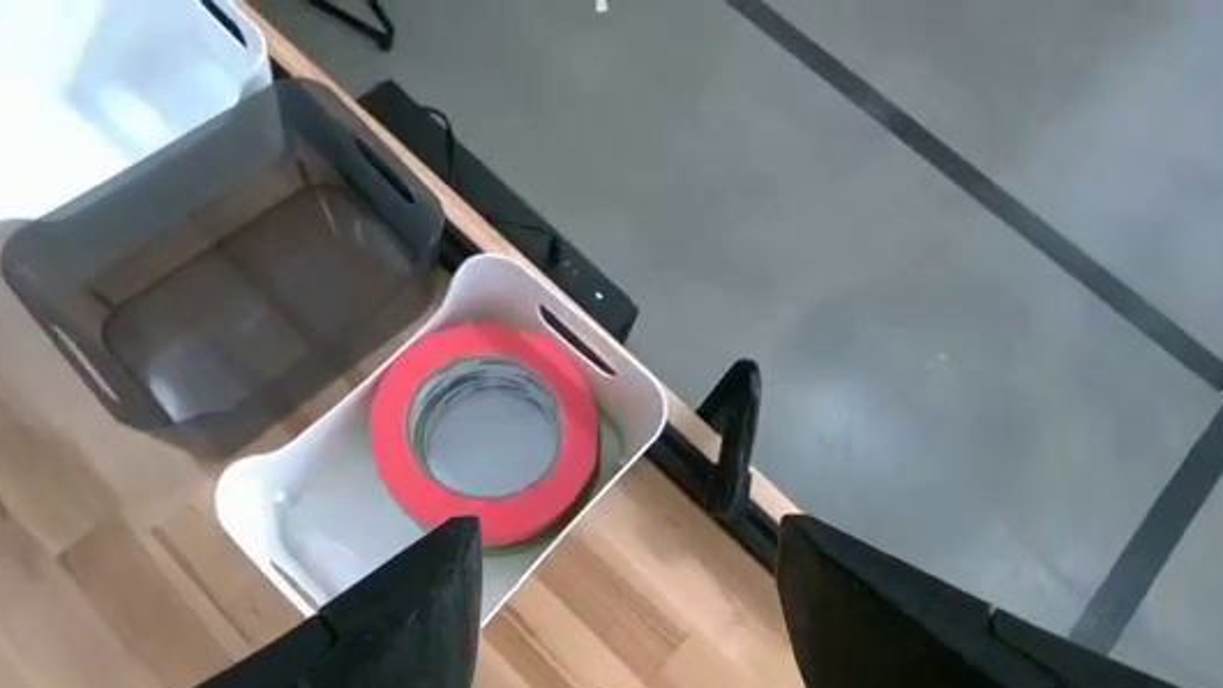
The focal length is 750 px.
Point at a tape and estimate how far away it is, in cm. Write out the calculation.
Position in the image: (488, 435)
Opposite edges: (370, 436), (598, 436)
Size in pixels = 598 - 370 = 228 px
Physical size ≈ 12.0 cm
Distance = focal length × physical size / size in pixels = 750 × 12.0 / 228 = 39.5 cm
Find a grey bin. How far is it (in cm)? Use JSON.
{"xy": [224, 275], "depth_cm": 46.8}
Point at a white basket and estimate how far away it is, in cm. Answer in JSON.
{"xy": [312, 518], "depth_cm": 42.0}
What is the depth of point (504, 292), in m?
0.41
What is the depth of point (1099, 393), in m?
1.54
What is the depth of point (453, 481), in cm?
42.5
